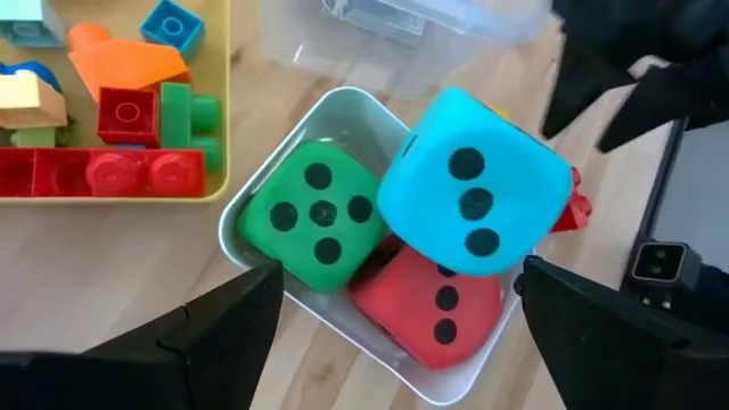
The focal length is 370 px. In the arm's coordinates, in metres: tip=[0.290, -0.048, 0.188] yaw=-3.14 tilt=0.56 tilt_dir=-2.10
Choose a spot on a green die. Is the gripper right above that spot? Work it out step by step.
Green die: at (313, 216)
Going straight down, the gripper lands at: (325, 263)
Gap right in the image ≈ -0.007 m
Gap up in the image ≈ 0.028 m
Image right, in the arm's axes = (cos(yaw), sin(yaw)) = (cos(-3.14), sin(-3.14)) = (-1.000, -0.002)
Image up, in the arm's axes = (-sin(yaw), cos(yaw)) = (0.002, -1.000)
Move = gap right · image right + gap up · image up = -0.007 · (-1.000, -0.002) + 0.028 · (0.002, -1.000) = (0.007, -0.028) m
New position = tip + move = (0.290, -0.048) + (0.007, -0.028) = (0.297, -0.076) m
Length of the move = √(0.007² + (-0.028)²) = 0.029 m
Lined up (within 0.02 m)? 0.029 ≥ 0.02, so no
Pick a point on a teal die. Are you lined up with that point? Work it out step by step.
Teal die: at (473, 198)
Going straight down, the gripper lands at: (325, 263)
Gap right in the image ≈ 0.062 m
Gap up in the image ≈ 0.033 m
Image right, in the arm's axes = (cos(yaw), sin(yaw)) = (cos(-3.14), sin(-3.14)) = (-1.000, -0.002)
Image up, in the arm's axes = (-sin(yaw), cos(yaw)) = (0.002, -1.000)
Move = gap right · image right + gap up · image up = 0.062 · (-1.000, -0.002) + 0.033 · (0.002, -1.000) = (-0.062, -0.033) m
New position = tip + move = (0.290, -0.048) + (-0.062, -0.033) = (0.228, -0.081) m
Length of the move = √((-0.062)² + (-0.033)²) = 0.070 m
Lined up (within 0.02 m)? 0.070 ≥ 0.02, so no
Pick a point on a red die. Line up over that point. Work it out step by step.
Red die: at (439, 301)
Going straight down, the gripper lands at: (325, 263)
Gap right in the image ≈ 0.077 m
Gap up in the image ≈ -0.026 m
Image right, in the arm's axes = (cos(yaw), sin(yaw)) = (cos(-3.14), sin(-3.14)) = (-1.000, -0.002)
Image up, in the arm's axes = (-sin(yaw), cos(yaw)) = (0.002, -1.000)
Move = gap right · image right + gap up · image up = 0.077 · (-1.000, -0.002) + (-0.026) · (0.002, -1.000) = (-0.077, 0.026) m
New position = tip + move = (0.290, -0.048) + (-0.077, 0.026) = (0.213, -0.022) m
Length of the move = √((-0.077)² + 0.026²) = 0.081 m
Lined up already (within 0.02 m)? 0.081 ≥ 0.02, so no
